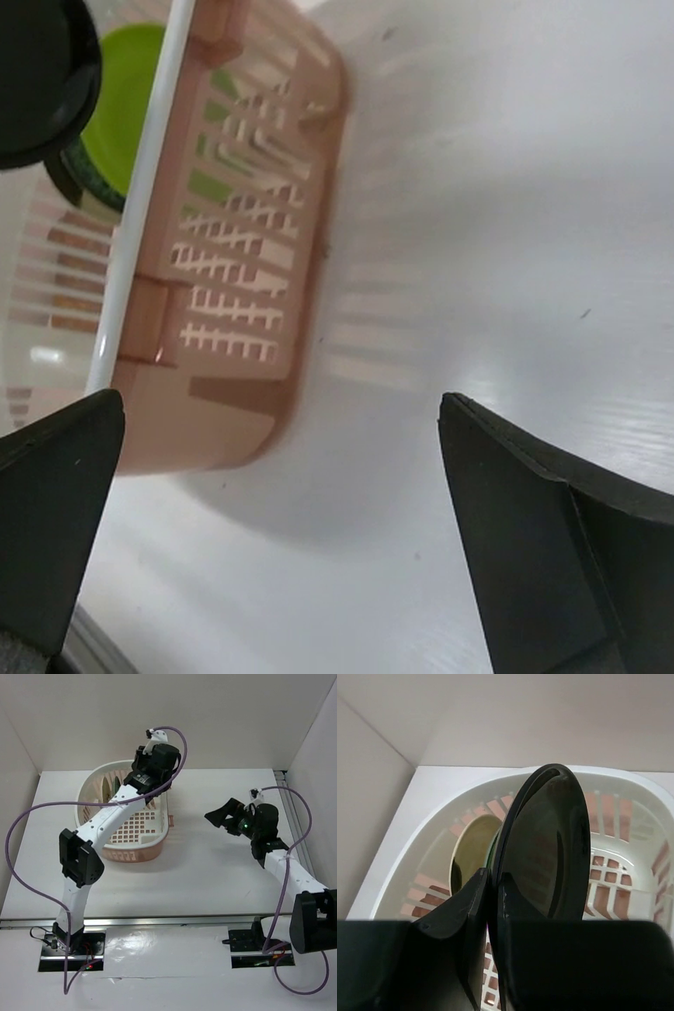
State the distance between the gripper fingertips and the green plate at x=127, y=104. roughly 35.9 centimetres
